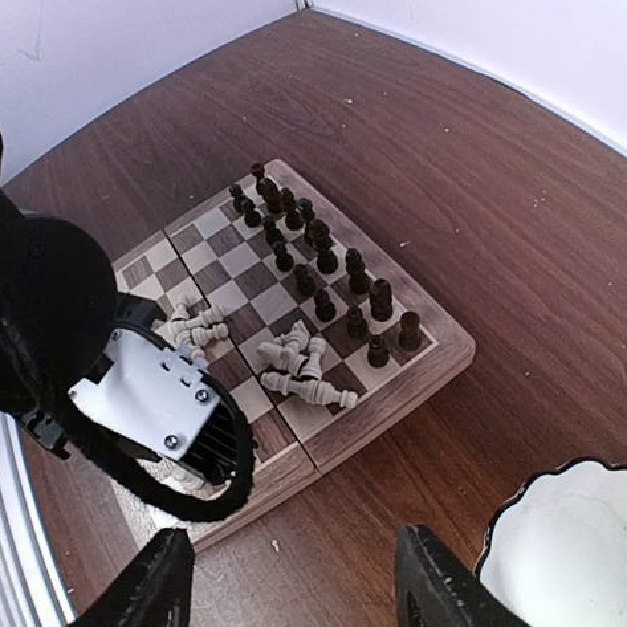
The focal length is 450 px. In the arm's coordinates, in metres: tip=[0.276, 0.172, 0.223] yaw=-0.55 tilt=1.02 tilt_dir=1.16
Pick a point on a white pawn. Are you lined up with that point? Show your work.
White pawn: at (310, 373)
Where the gripper would land if lowered straight down: (362, 568)
Gap right in the picture: about -0.023 m
Gap up in the picture: about 0.130 m
Picture right, in the arm's axes = (cos(yaw), sin(yaw)) = (cos(-0.55), sin(-0.55)) = (0.853, -0.523)
Picture up, in the arm's axes = (-sin(yaw), cos(yaw)) = (0.523, 0.853)
Move = gap right * picture right + gap up * picture up = -0.023 * (0.853, -0.523) + 0.130 * (0.523, 0.853) = (0.048, 0.123) m
Goal = tip + move = (0.276, 0.172) + (0.048, 0.123) = (0.324, 0.295) m
Distance to move = sqrt(0.048^2 + 0.123^2) = 0.132 m
Lined up (within 0.02 m)? 0.132 >= 0.02, so no
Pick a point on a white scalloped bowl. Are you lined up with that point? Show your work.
White scalloped bowl: at (581, 556)
Where the gripper would land if lowered straight down: (362, 568)
Gap right in the picture: about 0.148 m
Gap up in the picture: about -0.016 m (as if seen from straight overhead; perspective puts the point's pixel above the landing spot)
Picture right, in the arm's axes = (cos(yaw), sin(yaw)) = (cos(-0.55), sin(-0.55)) = (0.853, -0.523)
Picture up, in the arm's axes = (-sin(yaw), cos(yaw)) = (0.523, 0.853)
Move = gap right * picture right + gap up * picture up = 0.148 * (0.853, -0.523) + (-0.016) * (0.523, 0.853) = (0.118, -0.091) m
Goal = tip + move = (0.276, 0.172) + (0.118, -0.091) = (0.394, 0.081) m
Distance to move = sqrt(0.118^2 + (-0.091)^2) = 0.149 m
Lined up (within 0.02 m)? 0.149 >= 0.02, so no
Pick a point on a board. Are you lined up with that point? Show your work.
Board: at (210, 260)
Where the gripper would land if lowered straight down: (362, 568)
Gap right in the picture: about -0.114 m
Gap up in the picture: about 0.260 m
Picture right, in the arm's axes = (cos(yaw), sin(yaw)) = (cos(-0.55), sin(-0.55)) = (0.853, -0.523)
Picture up, in the arm's axes = (-sin(yaw), cos(yaw)) = (0.523, 0.853)
Move = gap right * picture right + gap up * picture up = -0.114 * (0.853, -0.523) + 0.260 * (0.523, 0.853) = (0.039, 0.281) m
Goal = tip + move = (0.276, 0.172) + (0.039, 0.281) = (0.315, 0.453) m
Distance to move = sqrt(0.039^2 + 0.281^2) = 0.284 m
Lined up (within 0.02 m)? 0.284 >= 0.02, so no
